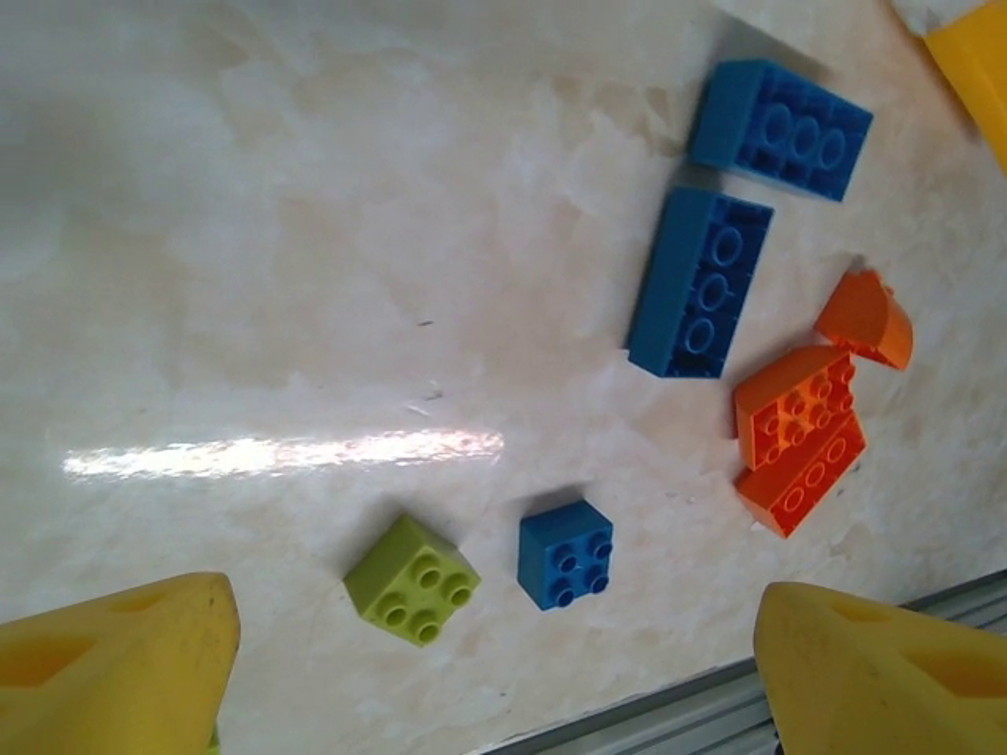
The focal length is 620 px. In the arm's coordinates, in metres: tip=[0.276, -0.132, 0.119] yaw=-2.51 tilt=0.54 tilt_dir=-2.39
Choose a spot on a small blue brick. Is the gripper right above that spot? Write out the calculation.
Small blue brick: at (771, 125)
Where the gripper would land: (309, 379)
Offset right in the picture: about 0.155 m
Offset up in the picture: about 0.068 m
Picture right, in the arm's axes = (cos(yaw), sin(yaw)) = (cos(-2.51), sin(-2.51)) = (-0.807, -0.590)
Picture up, in the arm's axes = (-sin(yaw), cos(yaw)) = (0.590, -0.807)
Move = offset right * picture right + offset up * picture up = 0.155 * (-0.807, -0.590) + 0.068 * (0.590, -0.807) = (-0.085, -0.146) m
Target = tip + move = (0.276, -0.132) + (-0.085, -0.146) = (0.191, -0.278) m
Distance to move = sqrt((-0.085)^2 + (-0.146)^2) = 0.169 m
Lined up (within 0.02 m)? 0.169 >= 0.02, so no
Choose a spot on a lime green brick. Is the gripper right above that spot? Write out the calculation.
Lime green brick: at (414, 578)
Where the gripper would land: (309, 379)
Offset right in the picture: about 0.021 m
Offset up in the picture: about -0.066 m
Picture right, in the arm's axes = (cos(yaw), sin(yaw)) = (cos(-2.51), sin(-2.51)) = (-0.807, -0.590)
Picture up, in the arm's axes = (-sin(yaw), cos(yaw)) = (0.590, -0.807)
Move = offset right * picture right + offset up * picture up = 0.021 * (-0.807, -0.590) + (-0.066) * (0.590, -0.807) = (-0.056, 0.041) m
Target = tip + move = (0.276, -0.132) + (-0.056, 0.041) = (0.220, -0.091) m
Distance to move = sqrt((-0.056)^2 + 0.041^2) = 0.069 m
Lined up (within 0.02 m)? 0.069 >= 0.02, so no
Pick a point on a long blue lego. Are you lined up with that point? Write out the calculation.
Long blue lego: at (711, 235)
Where the gripper would land: (309, 379)
Offset right in the picture: about 0.132 m
Offset up in the picture: about 0.033 m
Picture right, in the arm's axes = (cos(yaw), sin(yaw)) = (cos(-2.51), sin(-2.51)) = (-0.807, -0.590)
Picture up, in the arm's axes = (-sin(yaw), cos(yaw)) = (0.590, -0.807)
Move = offset right * picture right + offset up * picture up = 0.132 * (-0.807, -0.590) + 0.033 * (0.590, -0.807) = (-0.087, -0.105) m
Target = tip + move = (0.276, -0.132) + (-0.087, -0.105) = (0.189, -0.237) m
Distance to move = sqrt((-0.087)^2 + (-0.105)^2) = 0.136 m
Lined up (within 0.02 m)? 0.136 >= 0.02, so no
